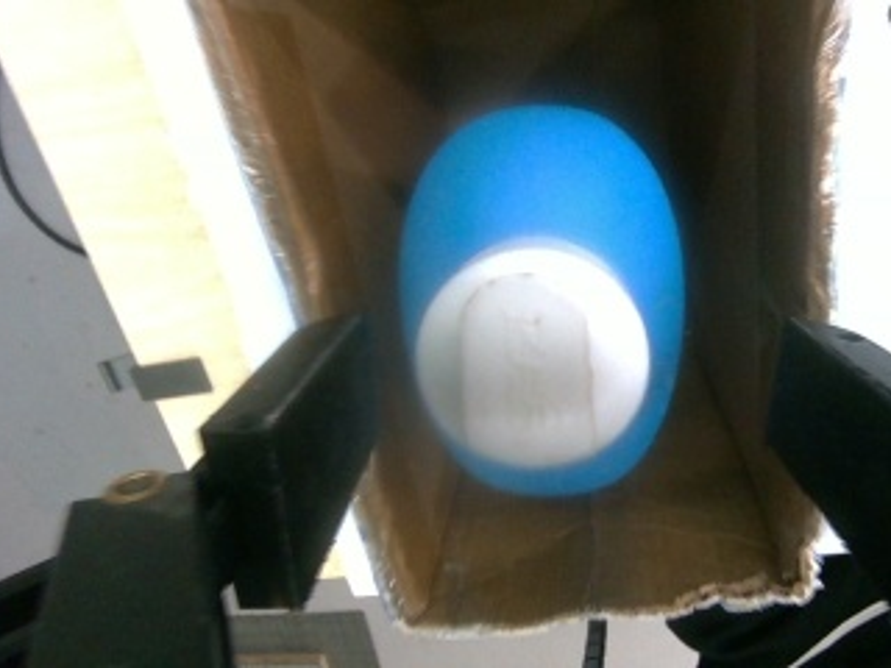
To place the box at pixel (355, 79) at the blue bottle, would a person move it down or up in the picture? down
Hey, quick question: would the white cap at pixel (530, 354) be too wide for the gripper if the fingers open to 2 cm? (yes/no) Yes
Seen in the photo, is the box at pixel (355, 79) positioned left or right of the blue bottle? left
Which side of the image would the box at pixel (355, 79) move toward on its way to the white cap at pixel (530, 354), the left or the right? right
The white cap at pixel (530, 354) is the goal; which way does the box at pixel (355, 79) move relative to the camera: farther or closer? closer
